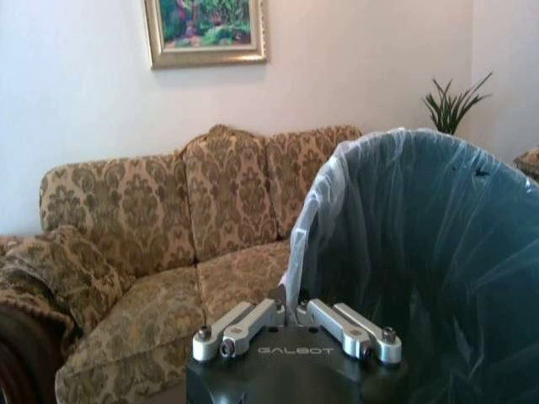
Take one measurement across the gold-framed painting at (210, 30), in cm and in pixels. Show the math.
Physical size ≈ 77.3 cm
Edge pixels: (147, 34), (263, 28)
Apparent size = √((263 - 147)² + (34 - 28)²) = 116 px
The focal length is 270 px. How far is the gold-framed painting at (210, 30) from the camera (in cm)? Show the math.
Depth = focal length · physical size / apparent size = 270 · 77.3 / 116 = 179.9 cm
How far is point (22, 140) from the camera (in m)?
1.580
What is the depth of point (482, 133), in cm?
272.3
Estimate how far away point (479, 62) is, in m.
2.651
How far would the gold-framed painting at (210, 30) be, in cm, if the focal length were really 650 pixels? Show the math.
Depth = focal length · physical size / apparent size = 650 · 77.3 / 116 = 433.1 cm
